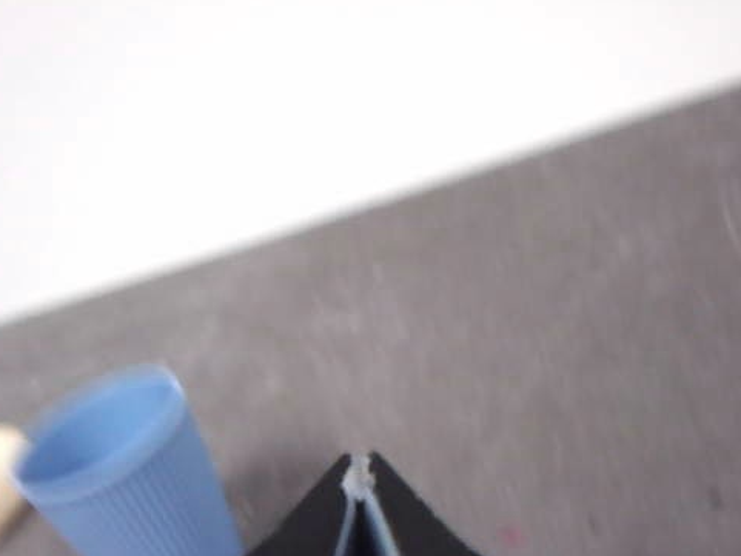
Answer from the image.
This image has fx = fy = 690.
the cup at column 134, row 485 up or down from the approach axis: down
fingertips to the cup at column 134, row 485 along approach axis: 0.13 meters
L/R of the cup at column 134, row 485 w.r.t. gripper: left
